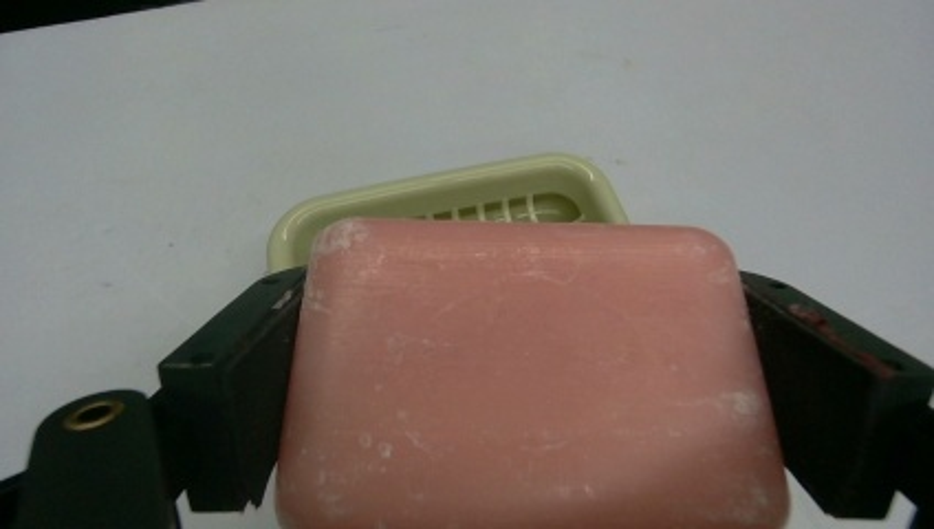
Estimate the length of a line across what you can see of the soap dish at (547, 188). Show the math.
Actual size ~ 11.9 cm
Opposite edges: (274, 232), (612, 185)
Size in the image = sqrt((612 - 274)**2 + (232 - 185)**2) = 341 px
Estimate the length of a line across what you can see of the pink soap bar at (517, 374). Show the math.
Actual size ~ 6.7 cm
Opposite edges: (291, 374), (761, 374)
Size in the image = 761 - 291 = 470 px
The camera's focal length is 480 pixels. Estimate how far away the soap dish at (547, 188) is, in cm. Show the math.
Depth = focal length * actual size / size in the image = 480 * 11.9 / 341 = 16.8 cm
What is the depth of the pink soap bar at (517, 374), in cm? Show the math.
Depth = focal length * actual size / size in the image = 480 * 6.7 / 470 = 6.8 cm
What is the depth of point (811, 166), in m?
0.221
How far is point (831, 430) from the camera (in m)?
0.066
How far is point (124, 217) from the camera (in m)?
0.200
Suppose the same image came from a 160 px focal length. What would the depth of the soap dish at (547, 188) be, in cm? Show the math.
Depth = focal length * actual size / size in the image = 160 * 11.9 / 341 = 5.6 cm
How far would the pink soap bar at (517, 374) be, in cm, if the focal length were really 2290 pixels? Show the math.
Depth = focal length * actual size / size in the image = 2290 * 6.7 / 470 = 32.6 cm
